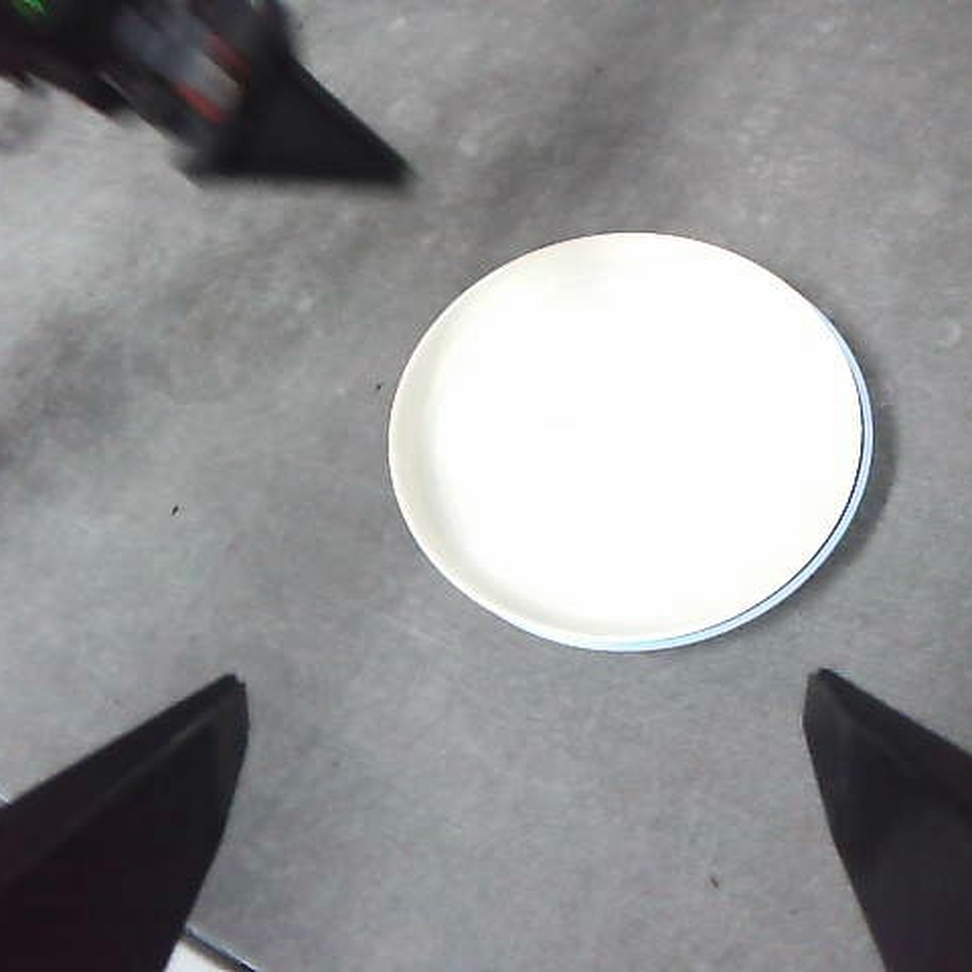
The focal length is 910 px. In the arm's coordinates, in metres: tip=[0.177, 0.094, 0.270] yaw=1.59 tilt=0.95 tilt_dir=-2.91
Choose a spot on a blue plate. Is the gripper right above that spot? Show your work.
Blue plate: at (853, 474)
Going straight down, the gripper lands at: (720, 918)
Gap right in the image ≈ 0.073 m
Gap up in the image ≈ 0.159 m
Image right, in the arm's axes = (cos(yaw), sin(yaw)) = (cos(1.59), sin(1.59)) = (-0.019, 1.000)
Image up, in the arm's axes = (-sin(yaw), cos(yaw)) = (-1.000, -0.019)
Move = gap right · image right + gap up · image up = 0.073 · (-0.019, 1.000) + 0.159 · (-1.000, -0.019) = (-0.160, 0.070) m
Goal = tip + move = (0.177, 0.094) + (-0.160, 0.070) = (0.017, 0.164) m
Distance to move = √((-0.160)² + 0.070²) = 0.175 m
Lined up (within 0.02 m)? 0.175 ≥ 0.02, so no
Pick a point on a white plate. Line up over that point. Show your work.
White plate: at (626, 438)
Going straight down, the gripper lands at: (720, 918)
Gap right in the image ≈ -0.019 m
Gap up in the image ≈ 0.200 m
Image right, in the arm's axes = (cos(yaw), sin(yaw)) = (cos(1.59), sin(1.59)) = (-0.019, 1.000)
Image up, in the arm's axes = (-sin(yaw), cos(yaw)) = (-1.000, -0.019)
Move = gap right · image right + gap up · image up = -0.019 · (-0.019, 1.000) + 0.200 · (-1.000, -0.019) = (-0.200, -0.023) m
Goal = tip + move = (0.177, 0.094) + (-0.200, -0.023) = (-0.023, 0.071) m
Distance to move = √((-0.200)² + (-0.023)²) = 0.201 m
Lined up before the move (within 0.02 m)? 0.201 ≥ 0.02, so no
